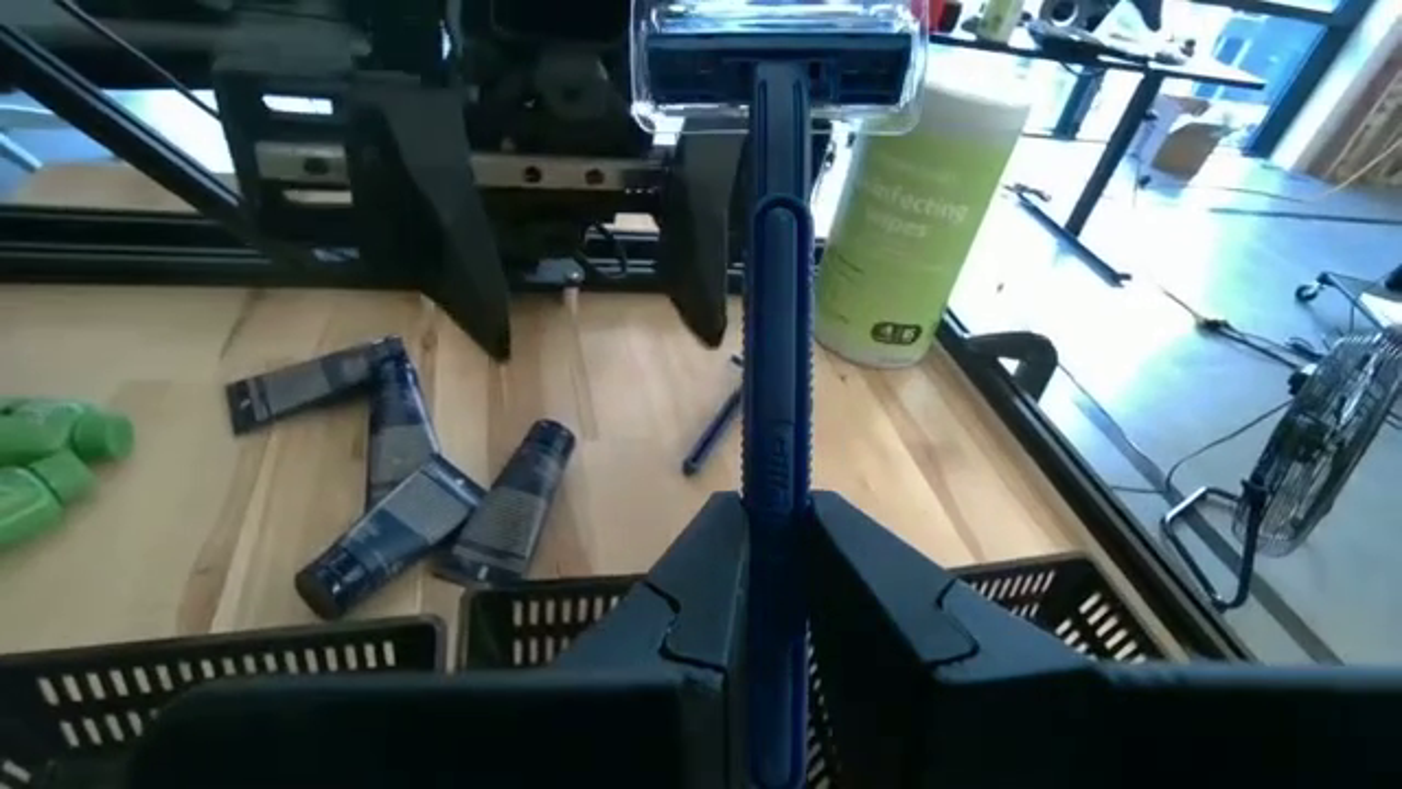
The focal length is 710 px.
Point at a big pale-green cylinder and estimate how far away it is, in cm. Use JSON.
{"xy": [910, 209], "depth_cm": 47.8}
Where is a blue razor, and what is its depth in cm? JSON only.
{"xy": [767, 264], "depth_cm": 10.1}
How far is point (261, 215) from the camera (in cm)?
20.1
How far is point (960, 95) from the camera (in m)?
0.434
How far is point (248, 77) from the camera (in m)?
0.180
